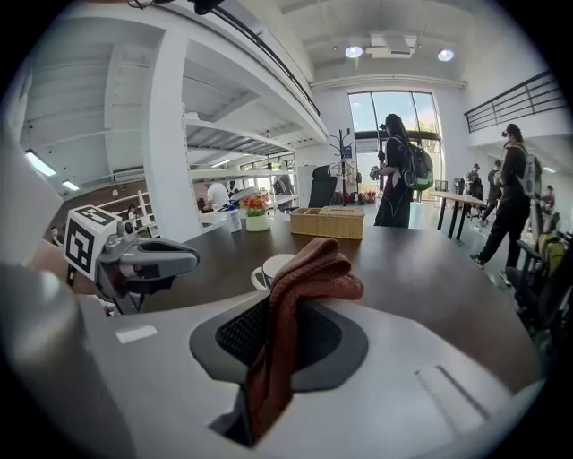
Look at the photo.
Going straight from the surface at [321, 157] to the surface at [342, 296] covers 6215 mm.
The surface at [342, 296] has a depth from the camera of 86 mm.
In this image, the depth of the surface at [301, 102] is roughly 2455 mm.
